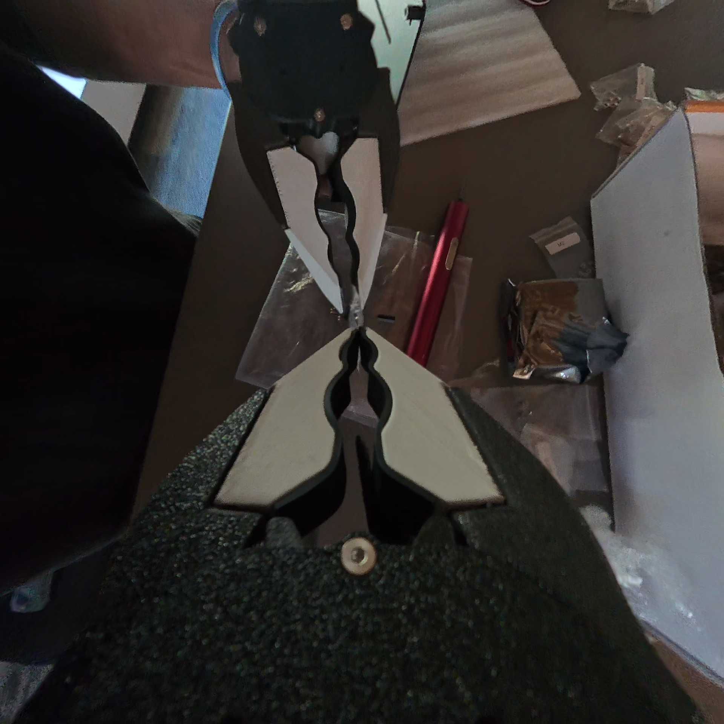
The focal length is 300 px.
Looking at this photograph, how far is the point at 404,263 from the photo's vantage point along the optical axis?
27.5cm

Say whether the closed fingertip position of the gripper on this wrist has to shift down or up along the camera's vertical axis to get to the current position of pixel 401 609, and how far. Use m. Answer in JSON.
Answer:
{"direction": "down", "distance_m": 0.052}

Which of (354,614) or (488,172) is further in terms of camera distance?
(488,172)

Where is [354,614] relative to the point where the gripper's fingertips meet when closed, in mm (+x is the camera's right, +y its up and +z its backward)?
(0, -52, 107)

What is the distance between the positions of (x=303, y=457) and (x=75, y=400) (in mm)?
216

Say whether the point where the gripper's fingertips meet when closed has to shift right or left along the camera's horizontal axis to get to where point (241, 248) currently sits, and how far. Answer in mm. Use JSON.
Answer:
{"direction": "left", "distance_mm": 113}

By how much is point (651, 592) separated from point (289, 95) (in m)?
0.343

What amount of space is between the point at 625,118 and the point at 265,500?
1.451 feet

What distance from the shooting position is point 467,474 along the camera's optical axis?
0.227ft

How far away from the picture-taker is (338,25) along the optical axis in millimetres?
155

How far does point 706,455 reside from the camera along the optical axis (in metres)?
0.162

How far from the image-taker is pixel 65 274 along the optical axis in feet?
0.644

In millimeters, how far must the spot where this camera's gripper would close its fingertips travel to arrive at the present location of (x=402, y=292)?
131

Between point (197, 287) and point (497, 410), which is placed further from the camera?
point (197, 287)

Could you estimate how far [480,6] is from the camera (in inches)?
13.23

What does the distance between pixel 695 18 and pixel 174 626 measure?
0.619 metres

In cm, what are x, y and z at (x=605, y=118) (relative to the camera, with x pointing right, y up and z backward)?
(24.2, 24.2, -30.1)

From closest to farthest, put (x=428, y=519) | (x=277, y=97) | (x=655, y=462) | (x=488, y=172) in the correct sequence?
(x=428, y=519)
(x=277, y=97)
(x=655, y=462)
(x=488, y=172)

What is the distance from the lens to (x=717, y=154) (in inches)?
8.33

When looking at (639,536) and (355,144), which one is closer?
(355,144)

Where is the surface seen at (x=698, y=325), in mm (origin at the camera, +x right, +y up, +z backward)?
(190, 21, -171)

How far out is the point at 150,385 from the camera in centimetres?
25.2

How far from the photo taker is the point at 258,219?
0.295 m

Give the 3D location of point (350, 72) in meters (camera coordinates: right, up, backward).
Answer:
(-0.006, 0.154, -0.162)

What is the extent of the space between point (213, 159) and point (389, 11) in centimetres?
168.0

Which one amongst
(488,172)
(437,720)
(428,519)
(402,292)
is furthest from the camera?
(488,172)

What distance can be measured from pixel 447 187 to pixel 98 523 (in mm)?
406
